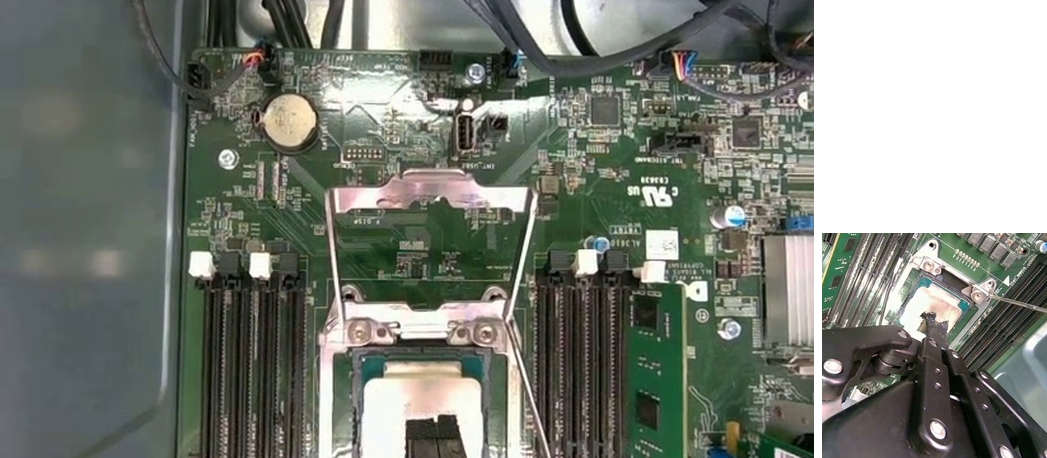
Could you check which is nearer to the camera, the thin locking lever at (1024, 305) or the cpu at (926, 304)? thin locking lever
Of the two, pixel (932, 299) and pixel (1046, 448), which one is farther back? pixel (932, 299)
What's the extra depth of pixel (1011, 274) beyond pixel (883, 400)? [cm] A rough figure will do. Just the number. 10
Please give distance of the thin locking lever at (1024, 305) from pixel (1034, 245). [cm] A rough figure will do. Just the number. 6
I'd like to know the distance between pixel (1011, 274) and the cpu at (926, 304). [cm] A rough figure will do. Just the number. 7
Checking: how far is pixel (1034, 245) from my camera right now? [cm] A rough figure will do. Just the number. 16
